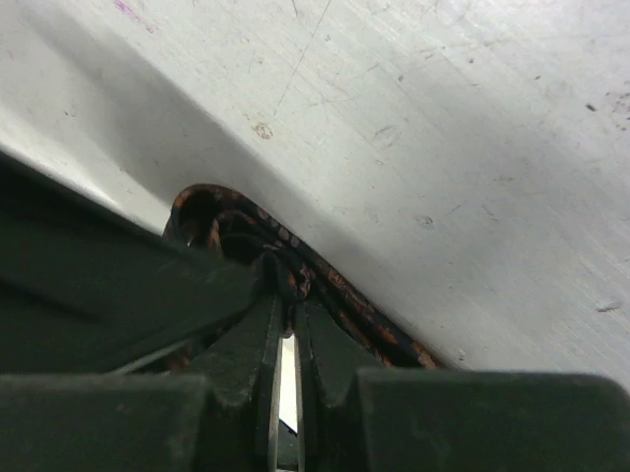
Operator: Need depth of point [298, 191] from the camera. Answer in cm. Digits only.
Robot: 11.9
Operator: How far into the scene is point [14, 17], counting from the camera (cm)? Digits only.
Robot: 13.8
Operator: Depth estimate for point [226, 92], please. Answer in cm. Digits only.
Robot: 10.9
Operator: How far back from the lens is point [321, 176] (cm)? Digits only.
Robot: 11.1
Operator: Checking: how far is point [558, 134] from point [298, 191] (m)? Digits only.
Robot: 0.062
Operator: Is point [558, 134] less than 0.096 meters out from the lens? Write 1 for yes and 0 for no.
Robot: 1
